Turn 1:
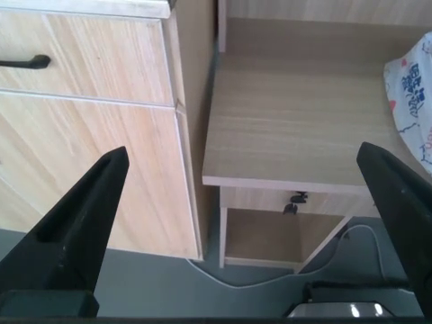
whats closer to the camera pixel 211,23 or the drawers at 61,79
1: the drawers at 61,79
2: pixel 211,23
1
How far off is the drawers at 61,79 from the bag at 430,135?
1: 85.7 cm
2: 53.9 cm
2
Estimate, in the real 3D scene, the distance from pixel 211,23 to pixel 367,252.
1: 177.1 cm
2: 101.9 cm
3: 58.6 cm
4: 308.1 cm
2
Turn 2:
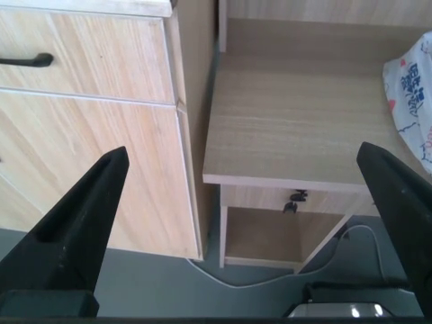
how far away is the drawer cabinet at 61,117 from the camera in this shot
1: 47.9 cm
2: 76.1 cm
1
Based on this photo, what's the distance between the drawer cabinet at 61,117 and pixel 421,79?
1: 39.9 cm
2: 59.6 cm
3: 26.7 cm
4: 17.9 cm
2
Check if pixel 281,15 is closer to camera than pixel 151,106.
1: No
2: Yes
1
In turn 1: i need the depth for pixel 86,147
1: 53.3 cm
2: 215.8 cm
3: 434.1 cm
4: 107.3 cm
1
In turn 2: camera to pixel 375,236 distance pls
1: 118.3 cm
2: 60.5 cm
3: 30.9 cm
1
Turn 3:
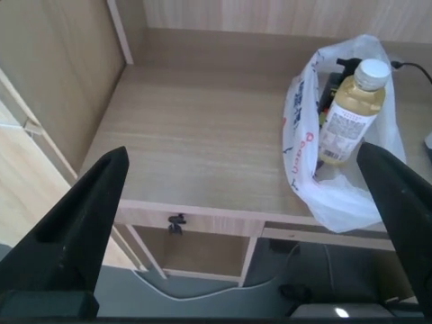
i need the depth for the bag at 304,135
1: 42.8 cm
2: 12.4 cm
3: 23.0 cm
1
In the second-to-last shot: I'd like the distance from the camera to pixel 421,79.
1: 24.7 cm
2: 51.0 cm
2
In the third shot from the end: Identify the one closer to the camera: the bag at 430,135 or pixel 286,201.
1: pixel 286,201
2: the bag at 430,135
2
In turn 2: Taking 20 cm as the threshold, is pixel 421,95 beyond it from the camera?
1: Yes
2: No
1
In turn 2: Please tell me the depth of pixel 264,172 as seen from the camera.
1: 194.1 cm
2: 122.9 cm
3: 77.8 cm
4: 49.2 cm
4
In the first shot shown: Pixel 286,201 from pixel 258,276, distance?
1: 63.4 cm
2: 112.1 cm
1
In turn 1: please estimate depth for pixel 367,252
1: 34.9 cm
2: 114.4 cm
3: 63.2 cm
2
